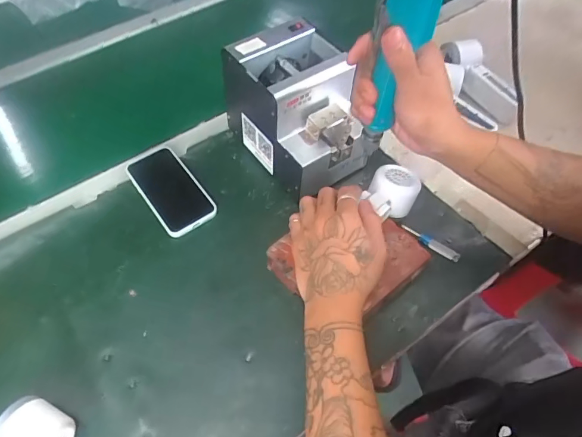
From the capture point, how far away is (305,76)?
1.685 feet

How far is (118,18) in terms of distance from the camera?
89.1 cm

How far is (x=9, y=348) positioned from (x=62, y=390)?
86mm

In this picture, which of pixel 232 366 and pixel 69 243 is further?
pixel 69 243

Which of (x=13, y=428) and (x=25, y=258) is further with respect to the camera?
(x=25, y=258)

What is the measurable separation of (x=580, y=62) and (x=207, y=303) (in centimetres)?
78.2

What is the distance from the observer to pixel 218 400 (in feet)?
1.415

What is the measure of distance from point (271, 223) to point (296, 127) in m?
0.131

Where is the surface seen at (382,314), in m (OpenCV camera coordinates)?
(0.106, 0.112, 0.495)

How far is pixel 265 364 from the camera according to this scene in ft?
1.488

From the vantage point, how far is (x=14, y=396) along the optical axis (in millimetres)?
431

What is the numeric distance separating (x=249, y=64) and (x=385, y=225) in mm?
266

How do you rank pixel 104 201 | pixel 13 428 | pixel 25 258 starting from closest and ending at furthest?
pixel 13 428
pixel 25 258
pixel 104 201

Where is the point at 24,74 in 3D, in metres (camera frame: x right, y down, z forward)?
(-0.521, -0.282, 0.789)

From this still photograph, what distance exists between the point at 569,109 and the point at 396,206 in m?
0.408

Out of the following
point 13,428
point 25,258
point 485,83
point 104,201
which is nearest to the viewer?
point 13,428

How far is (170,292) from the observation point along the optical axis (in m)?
0.505

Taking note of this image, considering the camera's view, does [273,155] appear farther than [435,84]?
Yes

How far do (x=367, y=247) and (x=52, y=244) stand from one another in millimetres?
396

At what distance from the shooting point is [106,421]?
0.415m

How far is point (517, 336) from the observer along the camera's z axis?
643 millimetres

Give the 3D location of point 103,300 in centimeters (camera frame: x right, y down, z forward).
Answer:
(-22.8, 10.0, 49.2)

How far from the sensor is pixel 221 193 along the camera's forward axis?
594 mm
